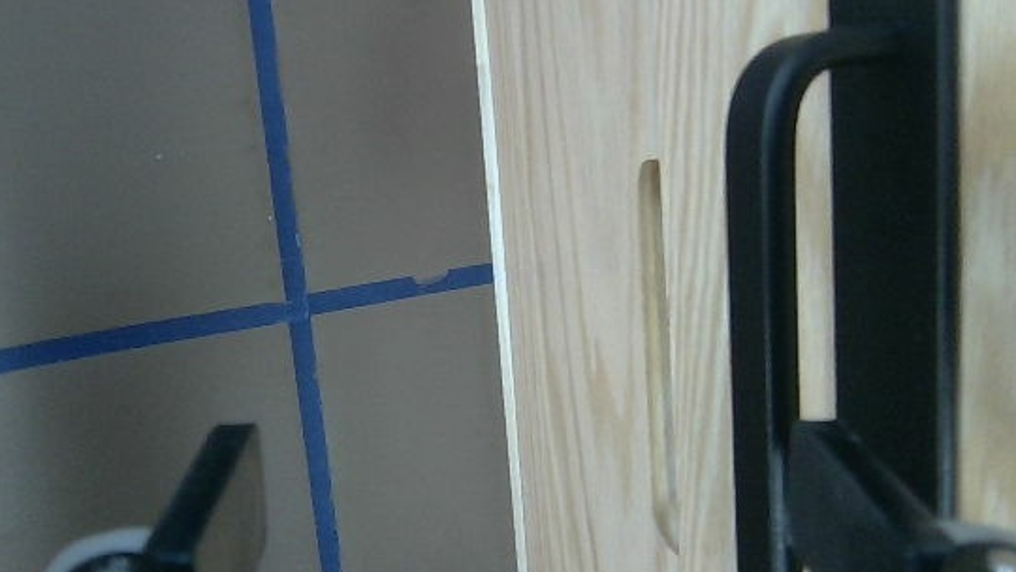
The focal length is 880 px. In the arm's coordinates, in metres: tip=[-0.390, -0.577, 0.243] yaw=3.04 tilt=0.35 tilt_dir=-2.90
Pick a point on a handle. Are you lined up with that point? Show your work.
Handle: pixel (762, 352)
Where the gripper would land: (320, 281)
Offset right in the picture ~ 0.040 m
Offset up in the picture ~ 0.017 m (measured parallel to the ground, though from here the point appears below the landing spot)
Picture right, in the arm's axes = (cos(yaw), sin(yaw)) = (cos(3.04), sin(3.04)) = (-0.995, 0.101)
Picture up, in the arm's axes = (-sin(yaw), cos(yaw)) = (-0.101, -0.995)
Move = offset right * picture right + offset up * picture up = 0.040 * (-0.995, 0.101) + 0.017 * (-0.101, -0.995) = (-0.042, -0.013) m
Goal = tip + move = (-0.390, -0.577) + (-0.042, -0.013) = (-0.432, -0.590) m
Length of the move = sqrt((-0.042)**2 + (-0.013)**2) = 0.044 m
Lined up (within 0.02 m)? 0.044 >= 0.02, so no
